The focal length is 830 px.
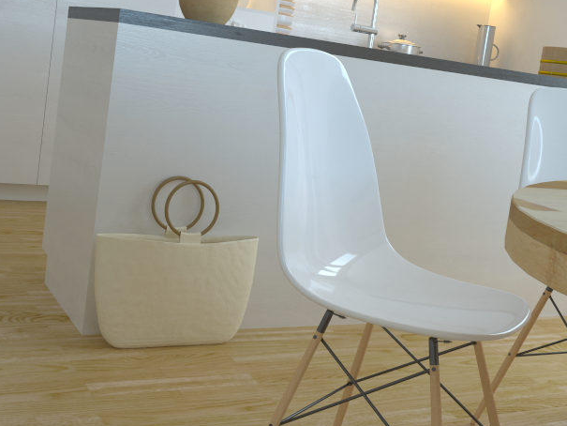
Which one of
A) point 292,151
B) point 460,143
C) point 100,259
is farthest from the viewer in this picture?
point 460,143

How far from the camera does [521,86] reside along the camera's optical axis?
304cm

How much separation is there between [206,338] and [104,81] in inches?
32.0

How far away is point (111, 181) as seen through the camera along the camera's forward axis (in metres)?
2.40

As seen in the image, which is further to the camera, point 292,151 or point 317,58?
point 317,58

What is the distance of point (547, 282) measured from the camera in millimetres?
947

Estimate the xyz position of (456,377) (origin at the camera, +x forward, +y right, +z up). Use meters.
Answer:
(2.54, 0.52, -0.49)

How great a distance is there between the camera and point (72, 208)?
8.62ft

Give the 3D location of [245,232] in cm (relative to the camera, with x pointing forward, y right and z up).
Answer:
(264, -12, -6)

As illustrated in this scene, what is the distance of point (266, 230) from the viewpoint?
105 inches

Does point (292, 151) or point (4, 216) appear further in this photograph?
point (4, 216)

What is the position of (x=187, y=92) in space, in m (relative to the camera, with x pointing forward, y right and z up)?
(2.44, -0.28, 0.36)

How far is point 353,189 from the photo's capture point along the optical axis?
1.74 meters

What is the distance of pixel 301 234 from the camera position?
155 centimetres

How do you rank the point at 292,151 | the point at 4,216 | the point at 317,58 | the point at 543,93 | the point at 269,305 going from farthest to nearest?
the point at 4,216 → the point at 269,305 → the point at 543,93 → the point at 317,58 → the point at 292,151

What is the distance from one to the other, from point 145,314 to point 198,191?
1.32 ft

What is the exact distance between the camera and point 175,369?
231 cm

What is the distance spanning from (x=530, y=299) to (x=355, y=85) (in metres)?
1.22

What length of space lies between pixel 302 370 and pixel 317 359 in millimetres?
1003

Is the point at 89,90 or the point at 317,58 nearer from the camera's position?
the point at 317,58

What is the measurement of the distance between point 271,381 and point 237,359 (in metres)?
0.16

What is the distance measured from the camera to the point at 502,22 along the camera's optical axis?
5.79m

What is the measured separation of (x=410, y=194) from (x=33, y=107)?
203 centimetres
